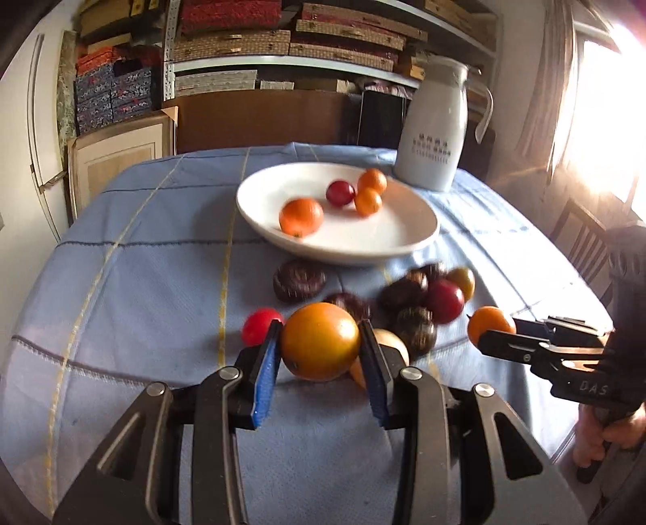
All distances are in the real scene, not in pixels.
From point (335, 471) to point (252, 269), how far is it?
0.616 ft

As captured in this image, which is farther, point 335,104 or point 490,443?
point 335,104

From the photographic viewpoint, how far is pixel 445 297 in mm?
184

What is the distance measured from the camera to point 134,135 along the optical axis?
2.529 feet

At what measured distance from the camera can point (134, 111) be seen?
2.578ft

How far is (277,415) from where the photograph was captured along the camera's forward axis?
0.135 meters

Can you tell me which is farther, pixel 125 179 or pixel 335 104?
pixel 335 104

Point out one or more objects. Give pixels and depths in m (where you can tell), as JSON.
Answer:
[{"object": "white dish", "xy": [388, 246]}, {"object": "pale tan fruit", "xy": [394, 343]}, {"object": "yellow-orange fruit", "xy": [320, 341], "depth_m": 0.103}, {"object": "worktop", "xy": [141, 250], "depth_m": 0.233}, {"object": "dark red fruit", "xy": [444, 301], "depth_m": 0.183}, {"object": "white jug", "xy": [432, 129], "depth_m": 0.398}]

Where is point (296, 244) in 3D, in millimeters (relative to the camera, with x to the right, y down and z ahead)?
(-19, -18, 210)

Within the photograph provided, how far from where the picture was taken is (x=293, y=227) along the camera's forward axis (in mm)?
239

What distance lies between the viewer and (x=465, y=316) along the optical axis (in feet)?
0.706

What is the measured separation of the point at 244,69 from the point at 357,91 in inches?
24.17

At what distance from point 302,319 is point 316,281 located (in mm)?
99

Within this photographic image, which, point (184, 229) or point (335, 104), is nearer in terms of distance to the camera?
point (184, 229)

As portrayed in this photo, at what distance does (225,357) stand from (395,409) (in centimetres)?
13.5

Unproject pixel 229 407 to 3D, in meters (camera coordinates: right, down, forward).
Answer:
(-0.029, 0.045, 0.066)

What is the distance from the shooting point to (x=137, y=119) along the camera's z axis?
0.749 metres

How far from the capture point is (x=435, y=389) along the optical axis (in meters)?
0.067
